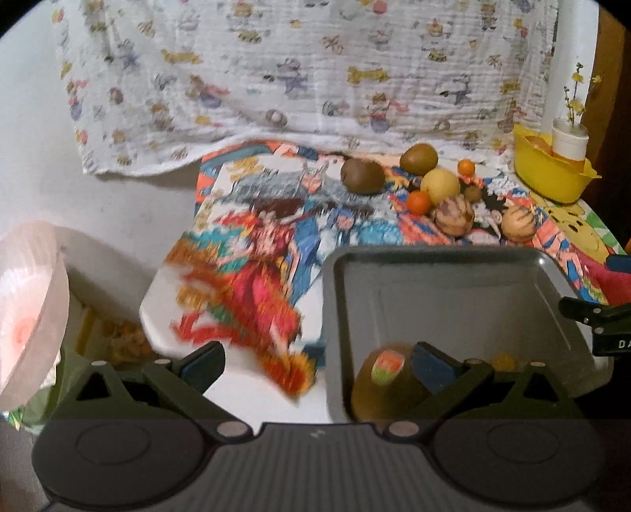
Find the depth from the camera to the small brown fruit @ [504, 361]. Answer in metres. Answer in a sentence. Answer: Looking through the camera, the small brown fruit @ [504, 361] is about 0.191 metres away.
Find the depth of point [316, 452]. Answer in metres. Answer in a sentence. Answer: Looking through the camera, point [316, 452] is about 0.050 metres away.
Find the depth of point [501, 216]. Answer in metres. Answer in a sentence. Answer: Looking through the camera, point [501, 216] is about 0.387 metres away.
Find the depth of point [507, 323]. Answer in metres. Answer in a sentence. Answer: Looking through the camera, point [507, 323] is about 0.250 metres away.
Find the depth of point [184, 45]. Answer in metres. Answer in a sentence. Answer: Looking through the camera, point [184, 45] is about 0.328 metres away.
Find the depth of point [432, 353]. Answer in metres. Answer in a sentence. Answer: Looking through the camera, point [432, 353] is about 0.117 metres away.
